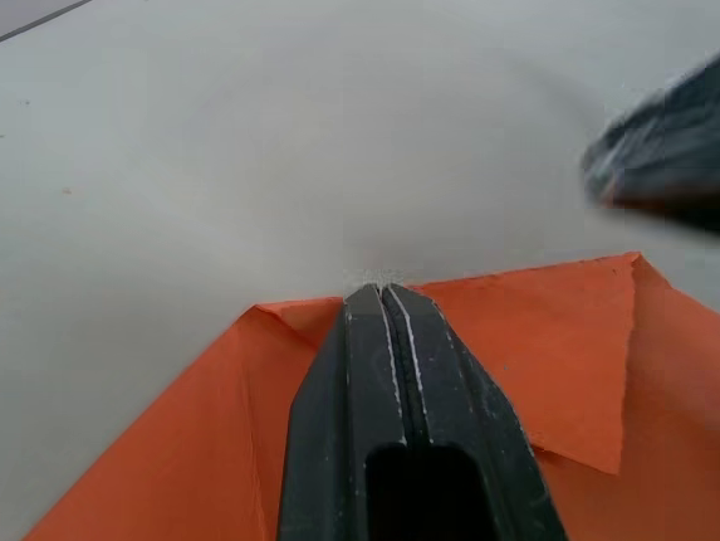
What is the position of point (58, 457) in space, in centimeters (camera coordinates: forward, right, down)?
(7.9, -5.0, 3.1)

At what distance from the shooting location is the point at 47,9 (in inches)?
5.31

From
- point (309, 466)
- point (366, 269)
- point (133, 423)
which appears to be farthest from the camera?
point (366, 269)

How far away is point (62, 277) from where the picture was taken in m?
0.096

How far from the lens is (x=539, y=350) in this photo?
99mm

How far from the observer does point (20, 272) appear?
95mm

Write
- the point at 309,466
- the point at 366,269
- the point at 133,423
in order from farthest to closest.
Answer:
the point at 366,269
the point at 133,423
the point at 309,466

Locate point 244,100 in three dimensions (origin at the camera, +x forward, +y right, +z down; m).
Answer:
(0.130, -0.031, -0.045)

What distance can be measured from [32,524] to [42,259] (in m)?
0.049

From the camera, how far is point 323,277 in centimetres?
10.6

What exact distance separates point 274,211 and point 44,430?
0.202 feet

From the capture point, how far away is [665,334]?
103 millimetres

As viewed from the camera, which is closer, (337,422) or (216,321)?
(337,422)

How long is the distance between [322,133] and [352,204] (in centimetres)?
2.4

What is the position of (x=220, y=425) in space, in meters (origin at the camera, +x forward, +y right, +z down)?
(0.083, -0.024, 0.026)

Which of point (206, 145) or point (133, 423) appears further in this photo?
point (206, 145)

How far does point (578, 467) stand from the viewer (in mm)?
87

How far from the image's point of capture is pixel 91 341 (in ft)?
0.296

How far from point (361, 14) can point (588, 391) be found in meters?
0.128

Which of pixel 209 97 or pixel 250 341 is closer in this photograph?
pixel 250 341

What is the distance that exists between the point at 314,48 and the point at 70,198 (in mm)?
81

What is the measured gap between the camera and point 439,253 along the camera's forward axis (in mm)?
113

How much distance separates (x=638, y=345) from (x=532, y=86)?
8.2 centimetres
